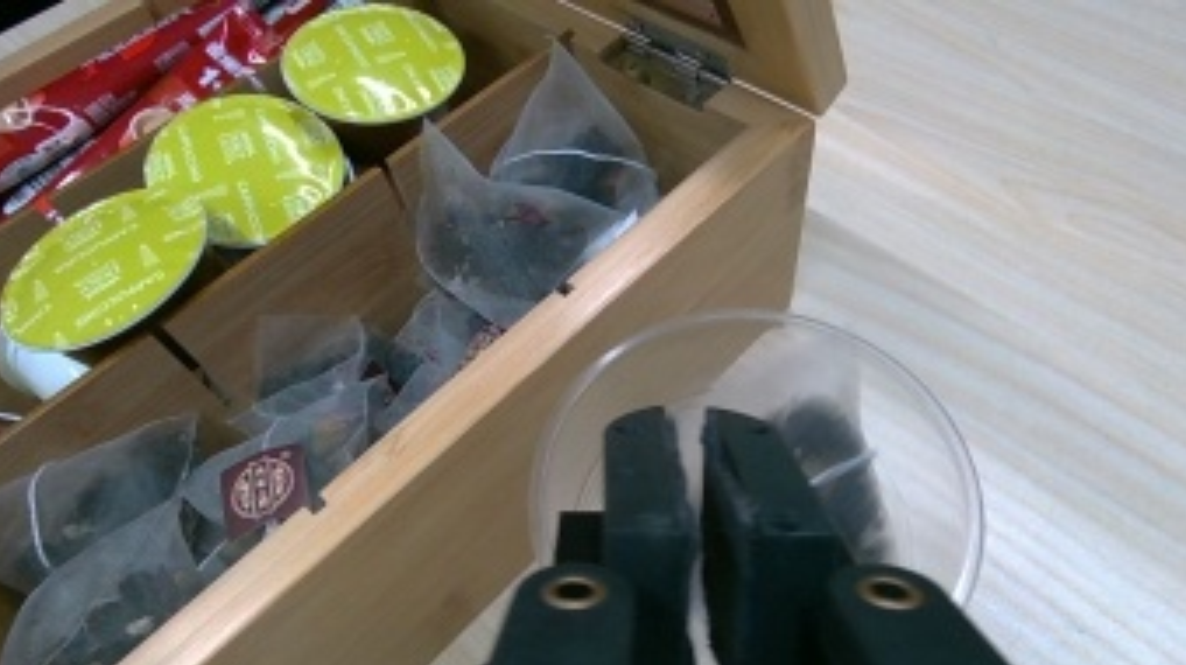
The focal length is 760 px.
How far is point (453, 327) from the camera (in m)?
0.204
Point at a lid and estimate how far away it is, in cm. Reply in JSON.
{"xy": [106, 267], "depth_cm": 18.1}
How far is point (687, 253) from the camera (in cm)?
18.2
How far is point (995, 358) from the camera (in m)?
0.238
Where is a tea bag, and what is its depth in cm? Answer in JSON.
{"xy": [22, 526], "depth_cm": 16.7}
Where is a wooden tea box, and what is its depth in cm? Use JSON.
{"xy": [365, 586], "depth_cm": 16.1}
